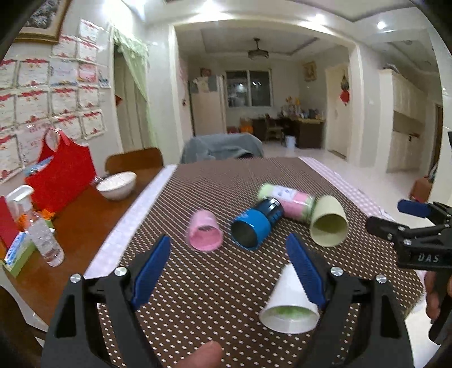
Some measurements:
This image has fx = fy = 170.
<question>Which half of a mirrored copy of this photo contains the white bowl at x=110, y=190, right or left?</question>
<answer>right</answer>
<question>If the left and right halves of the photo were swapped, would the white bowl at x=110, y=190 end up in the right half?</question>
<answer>yes</answer>
